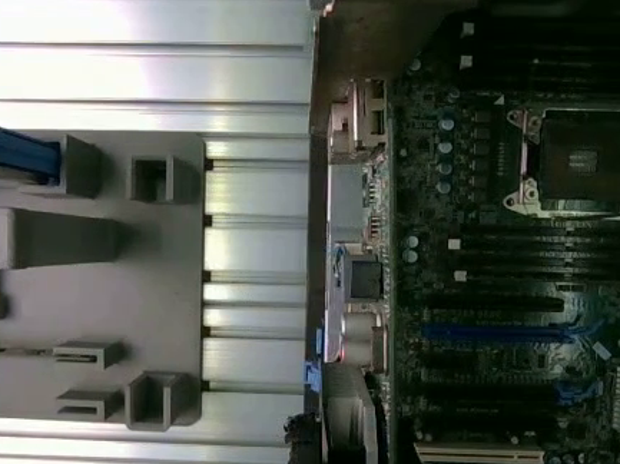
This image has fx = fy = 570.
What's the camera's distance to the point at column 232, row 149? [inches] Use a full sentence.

The z-distance from the camera to the point at column 232, row 149 is 15.9 in.

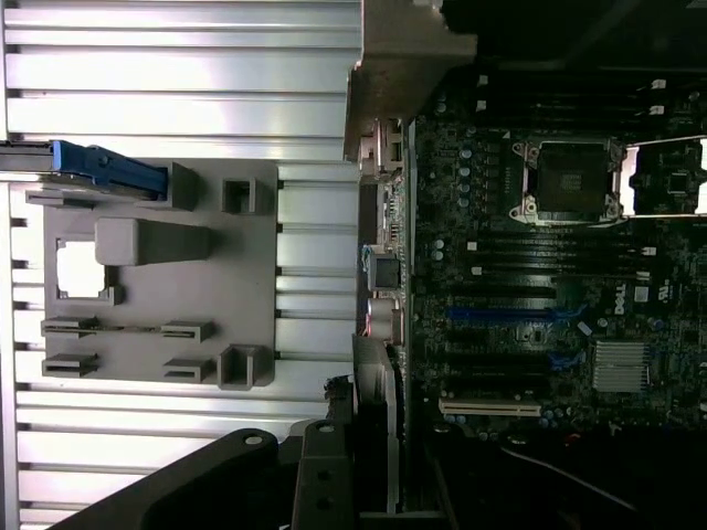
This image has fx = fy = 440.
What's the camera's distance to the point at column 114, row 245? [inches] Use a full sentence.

The z-distance from the camera to the point at column 114, row 245 is 10.2 in.

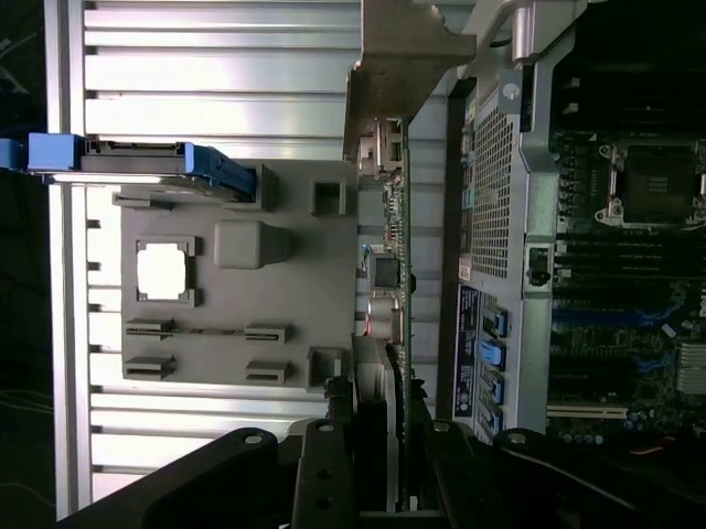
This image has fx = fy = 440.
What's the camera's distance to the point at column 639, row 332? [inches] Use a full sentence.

The z-distance from the camera to the point at column 639, row 332 is 14.8 in.

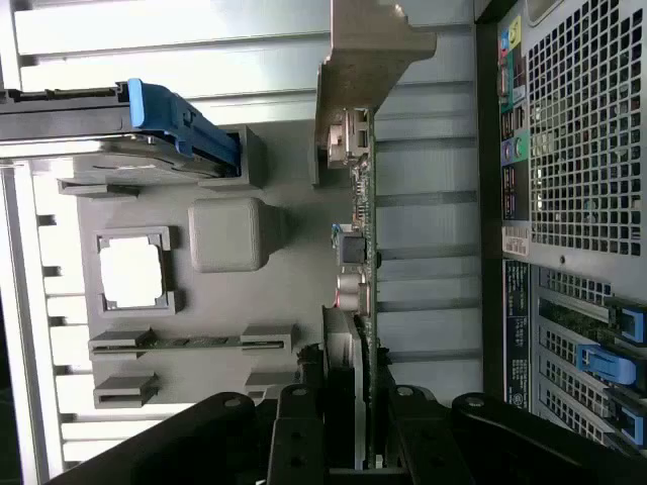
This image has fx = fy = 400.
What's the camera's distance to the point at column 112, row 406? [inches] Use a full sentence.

The z-distance from the camera to the point at column 112, row 406 is 11.1 in.

